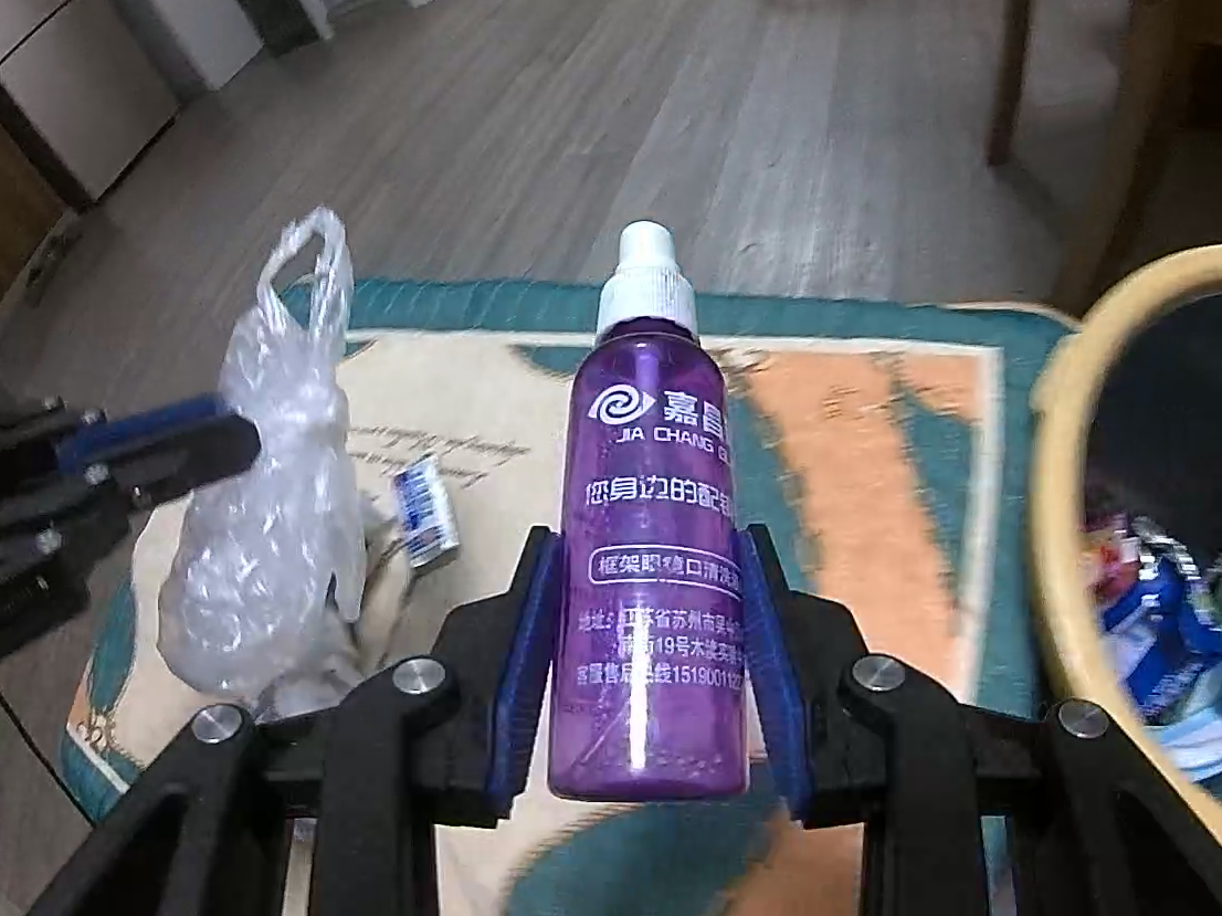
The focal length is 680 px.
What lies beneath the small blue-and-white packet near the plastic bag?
A patterned cushion or mat

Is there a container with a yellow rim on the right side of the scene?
Yes, there is.

Confirm or deny: the purple spray bottle near column 651, row 546 is wider than 2 inches. Return a boolean.
false

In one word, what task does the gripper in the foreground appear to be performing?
Grasping

